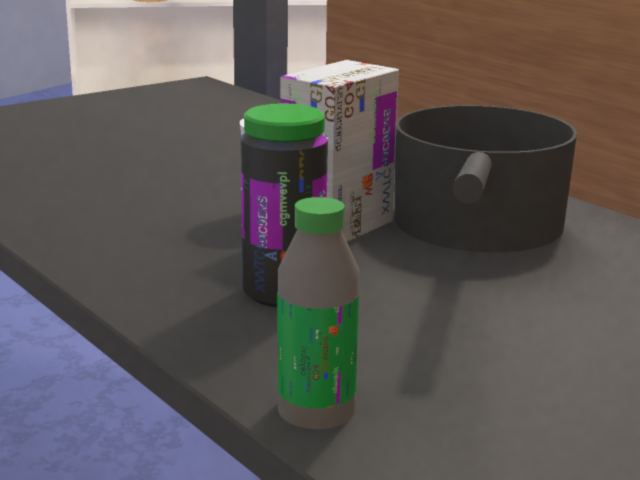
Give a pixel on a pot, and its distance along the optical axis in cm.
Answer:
(511, 188), 91.0 cm

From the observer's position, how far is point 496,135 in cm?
105.8

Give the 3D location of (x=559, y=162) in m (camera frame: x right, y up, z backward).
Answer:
(0.216, 0.070, -0.925)

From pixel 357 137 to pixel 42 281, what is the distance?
11.89 inches

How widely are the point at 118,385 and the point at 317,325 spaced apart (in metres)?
1.52

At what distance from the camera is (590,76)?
1329 mm

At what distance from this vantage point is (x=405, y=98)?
1.61 meters

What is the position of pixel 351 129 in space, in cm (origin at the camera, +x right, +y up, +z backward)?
(2.8, 9.8, -91.3)

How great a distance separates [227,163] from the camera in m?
1.17

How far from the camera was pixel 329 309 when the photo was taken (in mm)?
622

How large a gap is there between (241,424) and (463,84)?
95.8cm

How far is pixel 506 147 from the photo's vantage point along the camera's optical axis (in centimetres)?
105.7

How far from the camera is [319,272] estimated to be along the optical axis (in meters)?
0.62

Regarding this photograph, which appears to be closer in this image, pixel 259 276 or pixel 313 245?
pixel 313 245

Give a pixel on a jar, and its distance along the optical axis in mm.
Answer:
(275, 187), 775 mm

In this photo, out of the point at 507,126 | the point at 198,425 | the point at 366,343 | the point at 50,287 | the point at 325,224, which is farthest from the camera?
the point at 507,126

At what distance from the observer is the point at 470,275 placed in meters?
0.88

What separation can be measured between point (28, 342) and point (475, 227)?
1544 millimetres
